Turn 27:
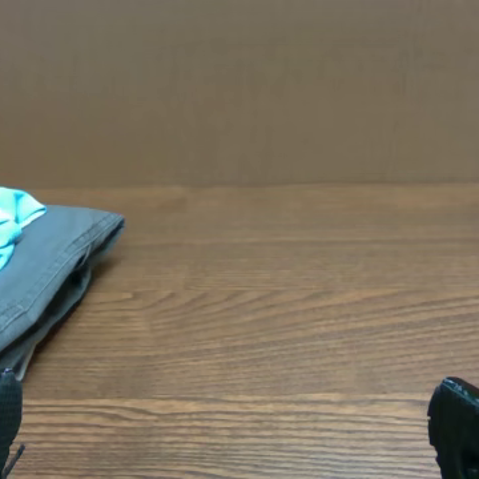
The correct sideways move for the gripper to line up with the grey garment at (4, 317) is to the left.
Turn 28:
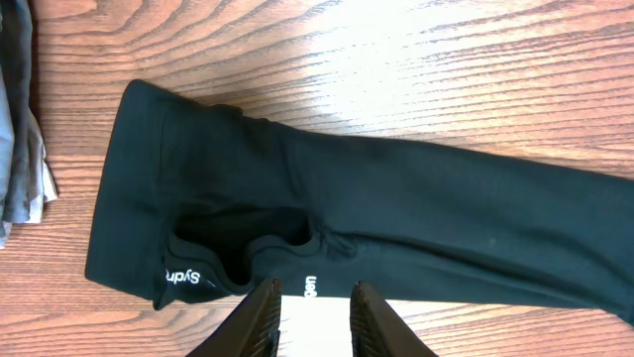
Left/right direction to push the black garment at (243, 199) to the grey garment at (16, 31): left.
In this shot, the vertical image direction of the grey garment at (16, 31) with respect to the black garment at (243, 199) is up.
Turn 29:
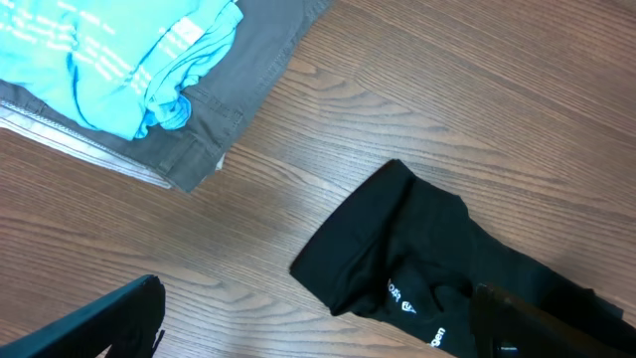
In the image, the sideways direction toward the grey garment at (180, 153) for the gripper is left.
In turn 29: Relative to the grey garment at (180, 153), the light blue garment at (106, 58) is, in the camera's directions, 54 millimeters left, 81 millimeters up and 25 millimeters back.
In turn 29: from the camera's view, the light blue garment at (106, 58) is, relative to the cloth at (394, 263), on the left.
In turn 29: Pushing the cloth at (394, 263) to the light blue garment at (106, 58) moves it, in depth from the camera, closer
